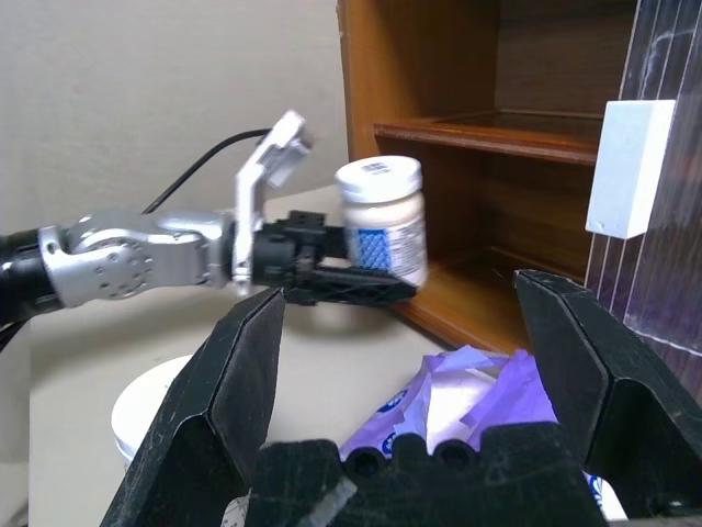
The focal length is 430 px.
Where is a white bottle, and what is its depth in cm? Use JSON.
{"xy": [381, 187], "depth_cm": 27.2}
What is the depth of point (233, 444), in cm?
7.2
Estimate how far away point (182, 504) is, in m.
0.063
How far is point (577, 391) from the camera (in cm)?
7.5
